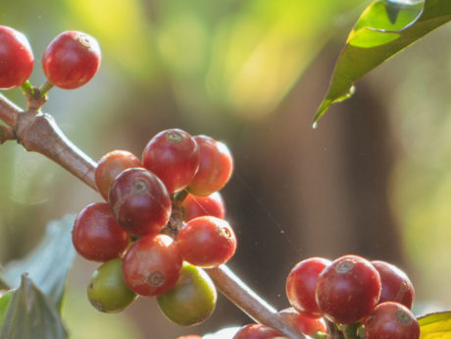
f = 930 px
- Measure the width of the cluster of coffee cherries seen at (158, 225) from the image.
- 4.3 centimeters
- Tell me how far into the scene the cluster of coffee cherries seen at (158, 225) sits, measured from the camera.
- 20.5 centimeters
